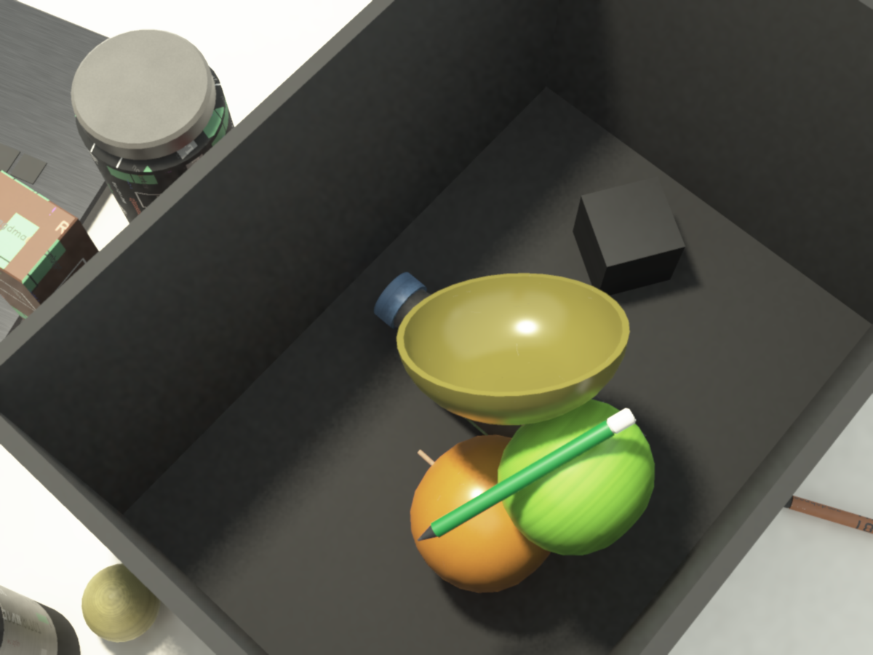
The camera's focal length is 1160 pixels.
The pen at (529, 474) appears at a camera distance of 0.488 meters.
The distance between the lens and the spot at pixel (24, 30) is 0.741 meters.
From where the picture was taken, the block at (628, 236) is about 0.644 meters away.
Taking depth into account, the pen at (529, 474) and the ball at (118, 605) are 0.233 meters apart.
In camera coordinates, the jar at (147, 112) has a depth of 0.591 meters.
